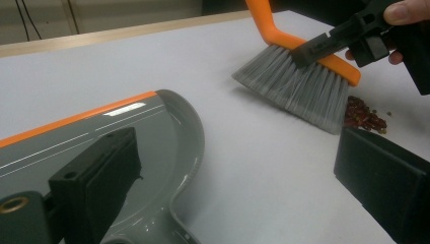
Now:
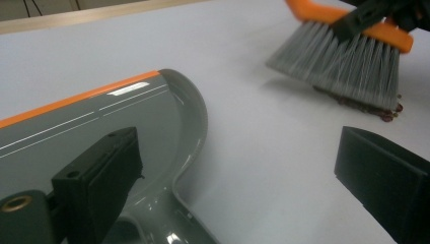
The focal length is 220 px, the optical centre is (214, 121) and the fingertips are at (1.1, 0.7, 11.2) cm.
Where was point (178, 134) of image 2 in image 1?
[175, 154]
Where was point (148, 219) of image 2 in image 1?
[144, 241]
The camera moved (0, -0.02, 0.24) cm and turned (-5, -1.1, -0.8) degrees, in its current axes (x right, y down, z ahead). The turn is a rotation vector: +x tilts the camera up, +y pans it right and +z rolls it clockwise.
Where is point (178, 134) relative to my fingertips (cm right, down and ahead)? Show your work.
Match in image 1: (175, 154)
Lens distortion: small
Without the rotation = (175, 154) rotated by (5, 1.1, 0.8) degrees = (179, 134)
Shift in x = 179 - 178 = 1 px, too small to triangulate
Estimated depth ≈ 19.5 cm
Right of the camera = (x - centre x) · depth / focal length = (178 - 214) · 19.5 / 220 = -3.2 cm
Down from the camera = (y - centre y) · depth / focal length = (134 - 121) · 19.5 / 220 = 1.2 cm
From the fingertips = (right, down, depth) - fingertips = (-3.2, 1.2, 19.5) - (1.1, 0.7, 11.2) = (-4.3, 0.5, 8.3) cm
Would the fingertips close on that exact spot? no
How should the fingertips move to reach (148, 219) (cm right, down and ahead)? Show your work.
Match in image 1: (144, 241)
Lens distortion: small
Without the rotation = (144, 241) rotated by (5, 1.1, 0.8) degrees = (150, 216)
Shift in y = 216 - 219 = -3 px, too small to triangulate
Estimated depth ≈ 12.7 cm
Right of the camera = (x - centre x) · depth / focal length = (148 - 214) · 12.7 / 220 = -3.8 cm
Down from the camera = (y - centre y) · depth / focal length = (219 - 121) · 12.7 / 220 = 5.7 cm
From the fingertips = (right, down, depth) - fingertips = (-3.8, 5.7, 12.7) - (1.1, 0.7, 11.2) = (-4.9, 5.0, 1.5) cm
Would the fingertips close on that exact spot? no
